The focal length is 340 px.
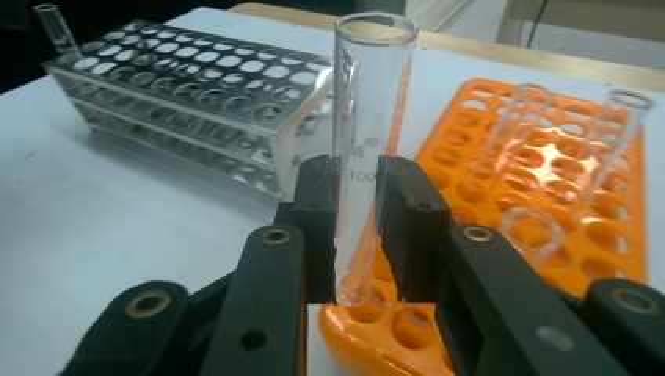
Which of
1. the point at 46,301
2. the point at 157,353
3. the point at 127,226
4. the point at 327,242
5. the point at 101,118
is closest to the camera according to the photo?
the point at 157,353

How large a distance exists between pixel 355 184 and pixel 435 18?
8.527 feet

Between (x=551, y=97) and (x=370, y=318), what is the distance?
0.222 meters

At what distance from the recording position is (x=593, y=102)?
24.8cm

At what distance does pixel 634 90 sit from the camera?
345 mm

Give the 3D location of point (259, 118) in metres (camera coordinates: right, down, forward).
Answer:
(-0.046, -0.044, 0.217)

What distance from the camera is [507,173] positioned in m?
0.205

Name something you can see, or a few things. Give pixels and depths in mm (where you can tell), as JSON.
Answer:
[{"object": "clear glass test tube", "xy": [364, 118]}, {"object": "orange rack", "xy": [548, 195], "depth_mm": 193}]

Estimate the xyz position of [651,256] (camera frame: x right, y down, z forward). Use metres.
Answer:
(0.204, 0.044, 0.216)

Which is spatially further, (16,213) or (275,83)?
(16,213)

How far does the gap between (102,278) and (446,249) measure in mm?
236

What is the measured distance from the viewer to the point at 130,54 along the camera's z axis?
28.9 centimetres

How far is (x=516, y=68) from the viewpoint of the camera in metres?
0.384

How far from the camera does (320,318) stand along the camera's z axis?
15.1cm

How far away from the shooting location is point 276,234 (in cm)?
7.5

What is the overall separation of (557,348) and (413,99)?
0.331 meters

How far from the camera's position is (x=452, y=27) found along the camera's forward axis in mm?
2175

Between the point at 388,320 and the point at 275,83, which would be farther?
the point at 275,83
